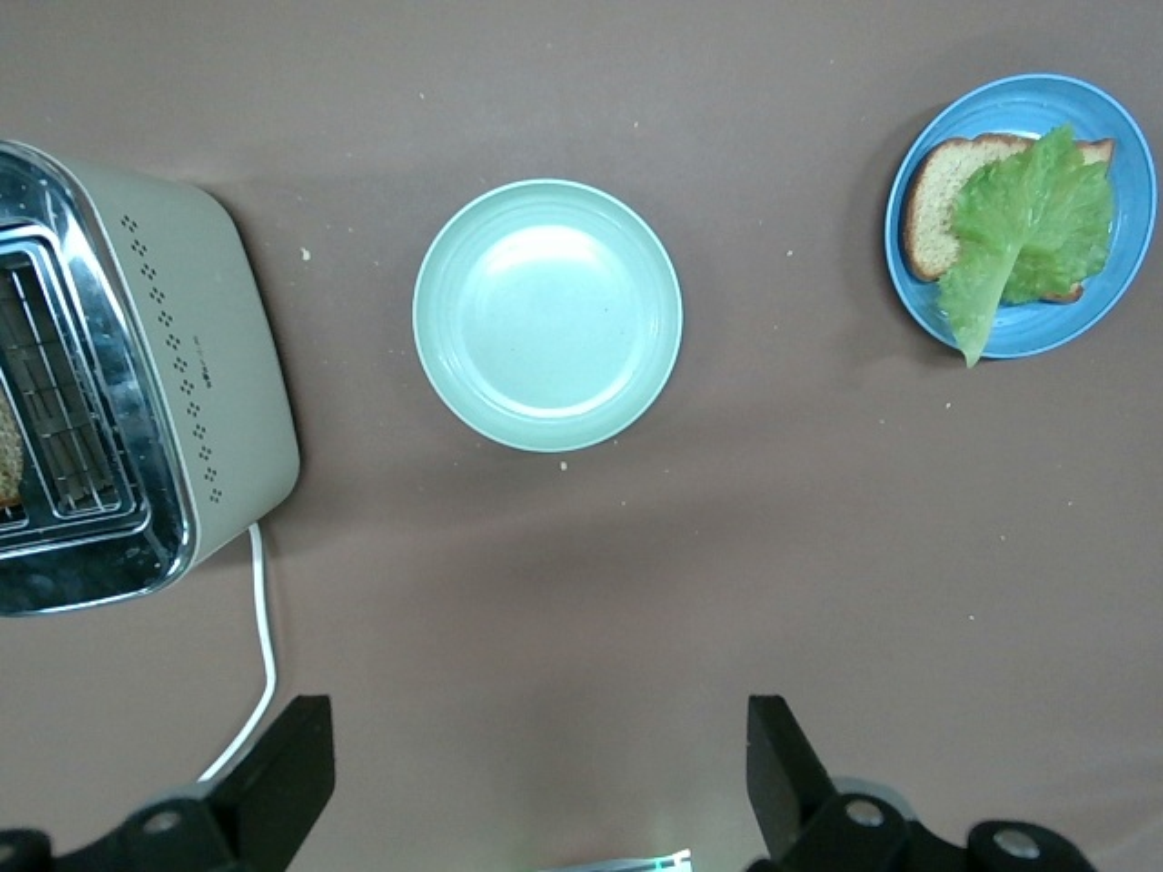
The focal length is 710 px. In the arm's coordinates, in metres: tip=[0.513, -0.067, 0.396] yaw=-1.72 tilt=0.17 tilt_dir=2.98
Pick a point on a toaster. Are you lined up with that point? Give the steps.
Toaster: pixel (142, 386)
Going straight down, the gripper lands at: (574, 393)
Error right in the picture ≈ -0.224 m
Error up in the picture ≈ 0.042 m
Picture right, in the arm's axes = (cos(yaw), sin(yaw)) = (cos(-1.72), sin(-1.72)) = (-0.149, -0.989)
Picture up, in the arm's axes = (-sin(yaw), cos(yaw)) = (0.989, -0.149)
Move = error right × picture right + error up × picture up = -0.224 × (-0.149, -0.989) + 0.042 × (0.989, -0.149) = (0.075, 0.215) m
New position = tip + move = (0.513, -0.067) + (0.075, 0.215) = (0.588, 0.148) m
Distance to move = √(0.075² + 0.215²) = 0.228 m
Lined up (within 0.02 m)? 0.228 ≥ 0.02, so no
